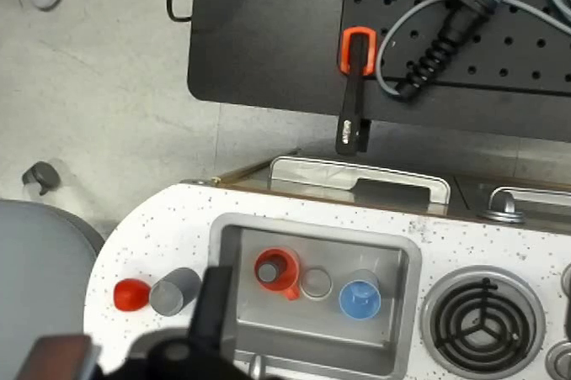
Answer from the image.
> Give me the depth of the blue cup at pixel x=360, y=299. (Unit: cm)
71.0 cm
> Ignore everything else; how wide is the red cup at pixel x=290, y=271? (Unit: cm)
5.6 cm
> The grey sink — depth? (Unit: cm)
79.7 cm
> Taking depth into account, what's the distance between the red cup at pixel x=290, y=271 and the white counter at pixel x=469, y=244? (Unit: cm)
21.1 cm
> Please tell me the depth of the white counter as seen from the camera. (Unit: cm)
68.0 cm
